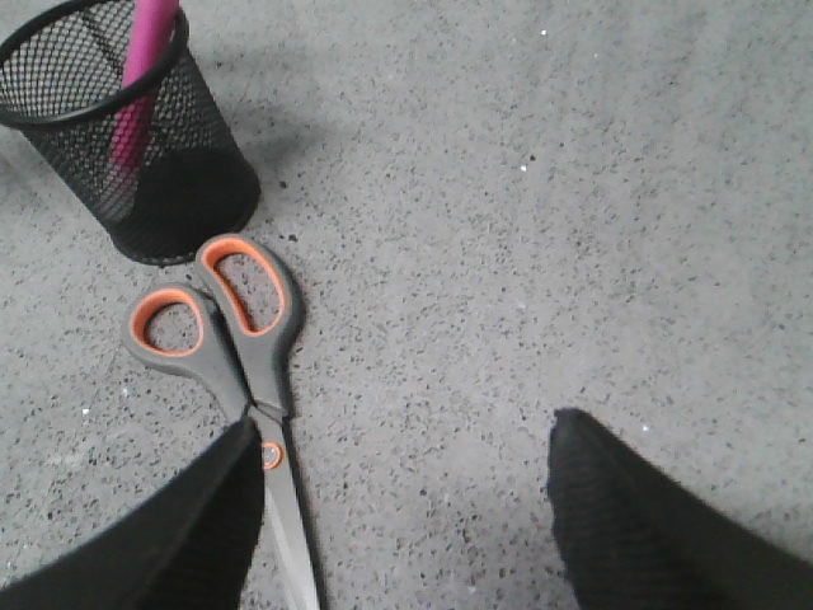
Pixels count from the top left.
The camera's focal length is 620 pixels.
Does the scissors handle near x=263, y=346 lie on the left-hand or right-hand side of the gripper? Tell me briefly. Left.
How far in front of the tool tip does the scissors handle near x=263, y=346 sit along the approach axis, ignoring sideways offset? [mm] Tell me briefly. Close to 150 millimetres.
